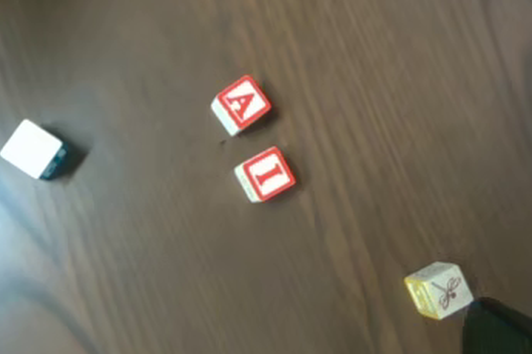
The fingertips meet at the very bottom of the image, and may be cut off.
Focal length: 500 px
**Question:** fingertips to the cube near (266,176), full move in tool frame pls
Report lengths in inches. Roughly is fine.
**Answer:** Measured from the fingertips in the end effector's frame, the cube near (266,176) lies 1 in to the right, 3 in down and 10 in forward.

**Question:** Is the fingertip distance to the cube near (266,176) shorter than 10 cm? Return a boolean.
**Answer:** False

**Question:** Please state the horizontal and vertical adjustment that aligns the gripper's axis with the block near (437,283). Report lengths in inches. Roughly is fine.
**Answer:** The in-plane displacement from the gripper axis to the block near (437,283) amounts to 6 in to the right and 6 in down.

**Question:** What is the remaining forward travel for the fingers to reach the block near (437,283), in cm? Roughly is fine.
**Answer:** 22 cm ahead.

